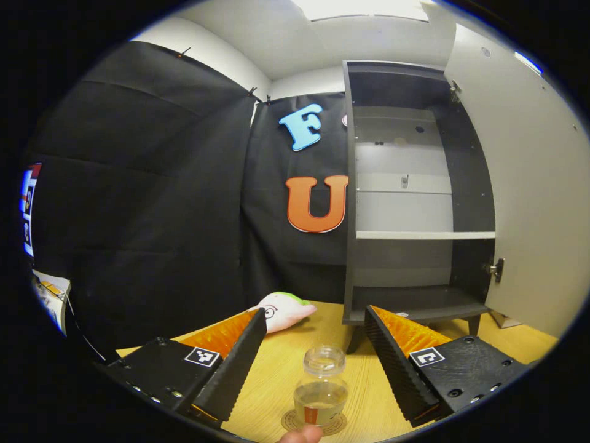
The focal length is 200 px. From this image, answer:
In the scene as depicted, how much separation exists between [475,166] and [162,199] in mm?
1133

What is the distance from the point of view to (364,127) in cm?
63.9

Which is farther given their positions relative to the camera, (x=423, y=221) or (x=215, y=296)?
(x=215, y=296)

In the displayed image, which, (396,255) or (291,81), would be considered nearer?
(396,255)

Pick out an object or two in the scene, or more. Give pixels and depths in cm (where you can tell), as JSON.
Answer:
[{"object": "pale plush toy", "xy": [283, 309], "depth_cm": 50.1}, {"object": "round coaster", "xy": [291, 422]}, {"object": "wooden table", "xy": [273, 381]}, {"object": "dark cabinet", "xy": [415, 197], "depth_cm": 55.9}, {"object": "small clear bottle", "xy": [321, 391]}]

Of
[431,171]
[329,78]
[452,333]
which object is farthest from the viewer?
[329,78]

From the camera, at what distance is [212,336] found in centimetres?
9.3

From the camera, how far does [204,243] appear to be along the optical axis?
84.8 cm

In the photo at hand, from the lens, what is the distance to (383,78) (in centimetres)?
42.6

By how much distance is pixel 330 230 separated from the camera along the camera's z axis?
0.830m

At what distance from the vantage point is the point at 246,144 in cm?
102.3

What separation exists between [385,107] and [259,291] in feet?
3.728

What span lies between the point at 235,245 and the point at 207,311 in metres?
0.417

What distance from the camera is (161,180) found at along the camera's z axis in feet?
2.350

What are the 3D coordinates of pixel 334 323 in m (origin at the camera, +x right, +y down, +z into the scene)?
(0.121, 0.391, 0.573)

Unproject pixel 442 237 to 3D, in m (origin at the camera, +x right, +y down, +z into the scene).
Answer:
(0.279, 0.034, 0.296)

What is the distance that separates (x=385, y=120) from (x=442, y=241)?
555 millimetres

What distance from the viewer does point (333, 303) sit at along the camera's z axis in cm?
76.7
